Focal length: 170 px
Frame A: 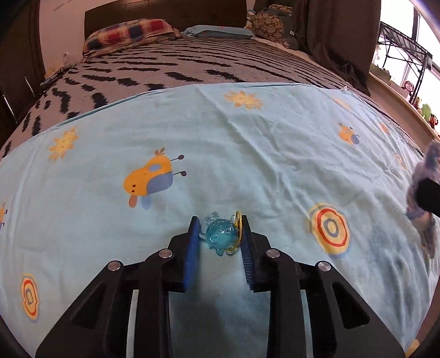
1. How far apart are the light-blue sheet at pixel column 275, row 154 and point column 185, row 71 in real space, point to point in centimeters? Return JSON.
{"answer_cm": 30.8}
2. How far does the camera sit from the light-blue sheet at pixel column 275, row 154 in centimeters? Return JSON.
{"answer_cm": 16.9}
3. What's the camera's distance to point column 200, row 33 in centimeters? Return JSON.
{"answer_cm": 90.6}
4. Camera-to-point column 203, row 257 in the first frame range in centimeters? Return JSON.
{"answer_cm": 10.6}
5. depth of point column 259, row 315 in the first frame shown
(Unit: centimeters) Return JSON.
{"answer_cm": 8.2}
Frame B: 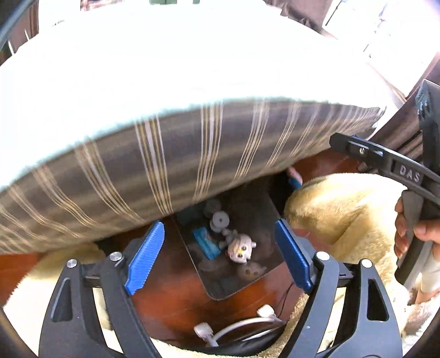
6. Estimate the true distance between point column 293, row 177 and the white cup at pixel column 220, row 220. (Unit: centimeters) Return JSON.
{"answer_cm": 30.0}
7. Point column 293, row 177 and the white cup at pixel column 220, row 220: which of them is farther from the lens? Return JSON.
{"answer": "point column 293, row 177"}
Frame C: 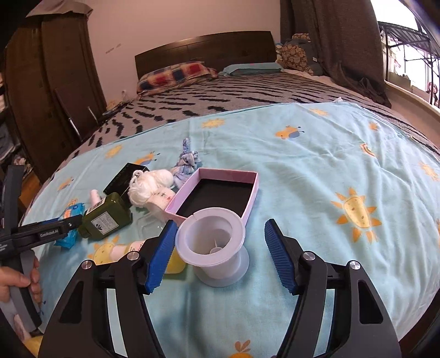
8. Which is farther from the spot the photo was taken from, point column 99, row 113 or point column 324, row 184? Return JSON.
{"answer": "point column 99, row 113"}
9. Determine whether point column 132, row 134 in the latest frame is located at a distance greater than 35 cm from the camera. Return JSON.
{"answer": true}
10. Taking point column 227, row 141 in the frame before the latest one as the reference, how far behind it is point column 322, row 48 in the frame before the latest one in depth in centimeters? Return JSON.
{"answer_cm": 2.2}
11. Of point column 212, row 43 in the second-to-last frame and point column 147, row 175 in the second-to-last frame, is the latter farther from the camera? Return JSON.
{"answer": true}
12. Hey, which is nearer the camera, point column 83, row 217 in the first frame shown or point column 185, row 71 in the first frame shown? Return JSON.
{"answer": "point column 83, row 217 in the first frame shown"}
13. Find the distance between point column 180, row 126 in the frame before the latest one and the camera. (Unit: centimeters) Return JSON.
{"answer_cm": 9.4}
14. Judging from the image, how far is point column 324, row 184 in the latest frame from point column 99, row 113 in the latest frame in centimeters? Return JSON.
{"answer_cm": 210.0}
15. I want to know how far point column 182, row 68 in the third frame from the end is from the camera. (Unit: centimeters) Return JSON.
{"answer_cm": 35.9}
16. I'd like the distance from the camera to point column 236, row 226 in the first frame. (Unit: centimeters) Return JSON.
{"answer_cm": 11.9}
